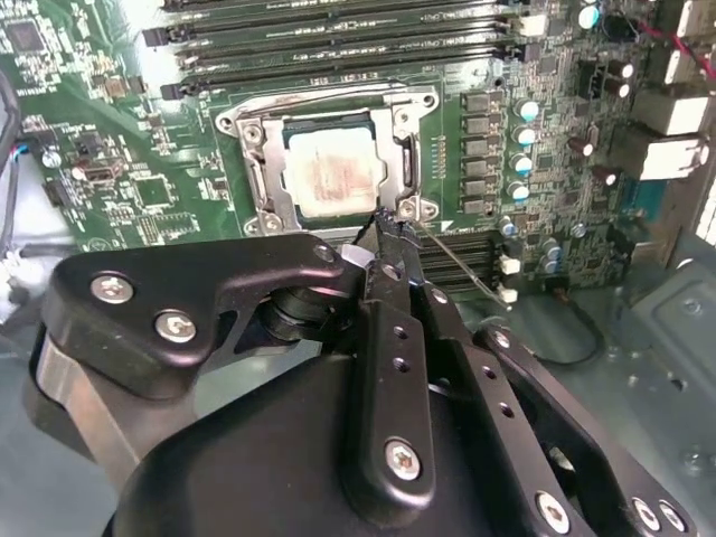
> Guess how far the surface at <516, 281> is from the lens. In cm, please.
24.0 centimetres
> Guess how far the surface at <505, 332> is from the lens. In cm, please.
12.0 centimetres
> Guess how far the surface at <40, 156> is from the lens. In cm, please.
21.0 centimetres
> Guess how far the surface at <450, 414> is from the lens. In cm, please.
8.6 centimetres
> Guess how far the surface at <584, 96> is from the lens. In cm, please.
19.8 centimetres
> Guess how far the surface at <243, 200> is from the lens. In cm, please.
22.7 centimetres
